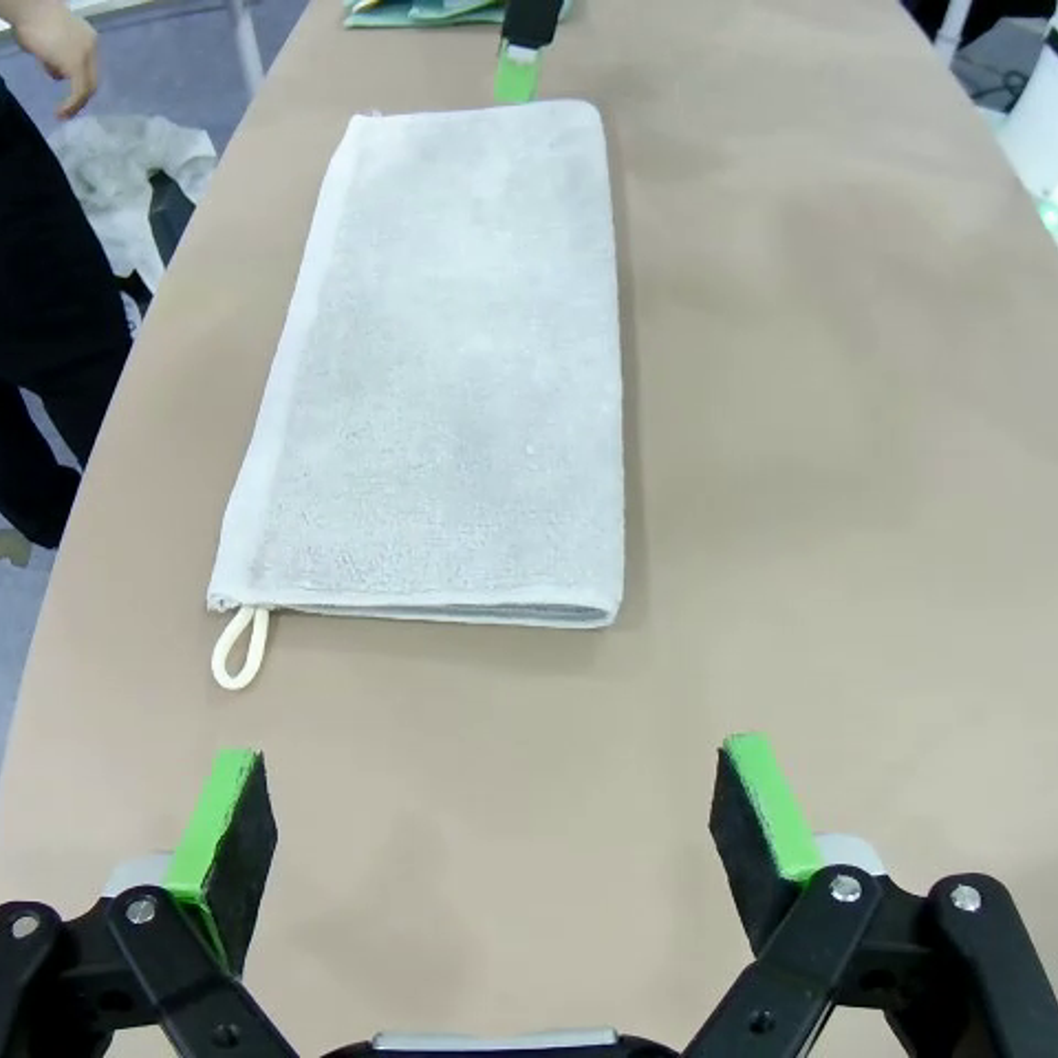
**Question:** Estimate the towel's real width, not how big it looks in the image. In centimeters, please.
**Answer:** ~17.8 cm

